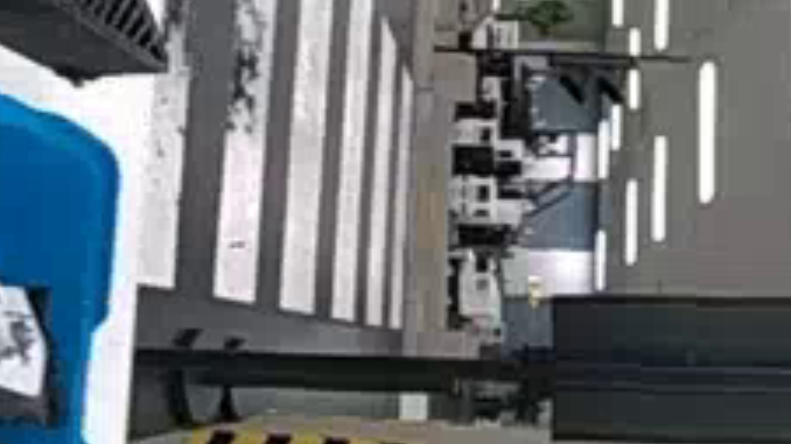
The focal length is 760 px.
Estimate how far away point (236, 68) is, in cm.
283.4
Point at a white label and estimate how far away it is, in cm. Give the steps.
Location: (5, 351)
Endpoints: (0, 385), (14, 288)
Size in the image = sqrt((14 - 0)**2 + (385 - 288)**2) = 98 px
True size ~ 5.4 cm
Distance from the camera = focal length * true size / size in the image = 760 * 5.4 / 98 = 41.9 cm
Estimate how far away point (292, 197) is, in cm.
355.7
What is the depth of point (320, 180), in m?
3.982
